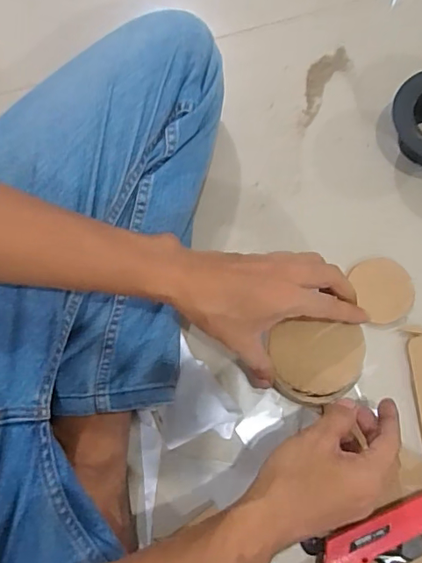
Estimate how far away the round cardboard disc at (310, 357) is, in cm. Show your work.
Opposite edges: (268, 355), (366, 355)
Physical span ≈ 8.6 cm
Span in pixels = 366 - 268 = 98 px
Focal length ≈ 490 px
Depth = focal length * physical span / span in pixels = 490 * 8.6 / 98 = 43.0 cm
